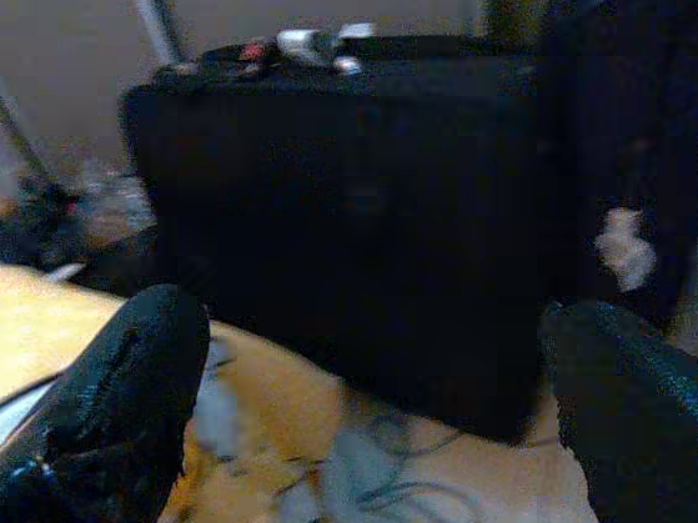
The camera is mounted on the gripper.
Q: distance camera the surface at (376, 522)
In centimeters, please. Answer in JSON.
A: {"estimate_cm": 79.1}
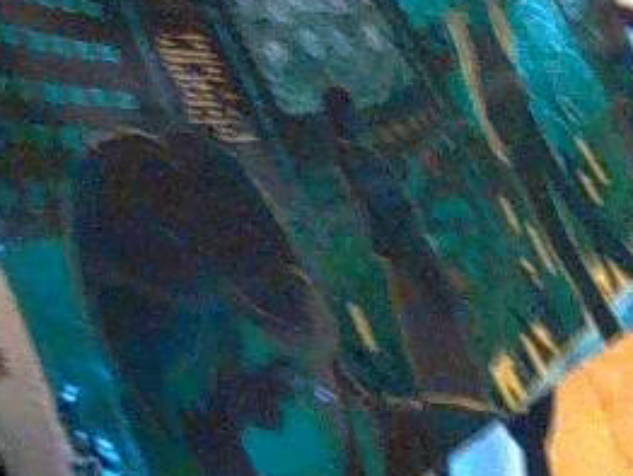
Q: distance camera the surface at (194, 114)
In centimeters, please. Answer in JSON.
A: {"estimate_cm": 9.4}
